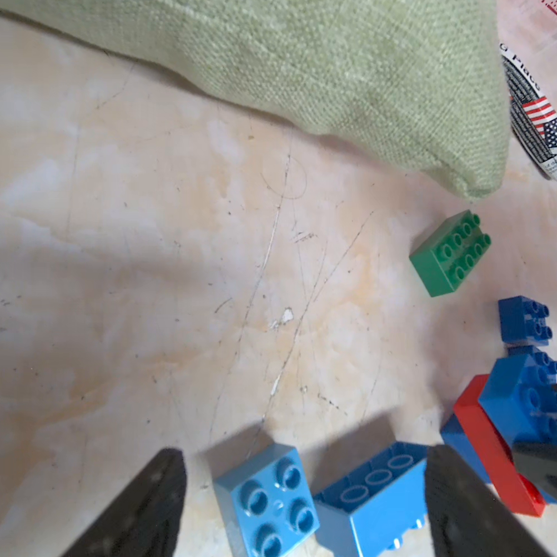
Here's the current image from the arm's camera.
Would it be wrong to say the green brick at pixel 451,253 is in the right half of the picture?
no
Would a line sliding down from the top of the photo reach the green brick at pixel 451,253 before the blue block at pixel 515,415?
yes
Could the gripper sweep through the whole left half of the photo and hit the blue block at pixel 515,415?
no
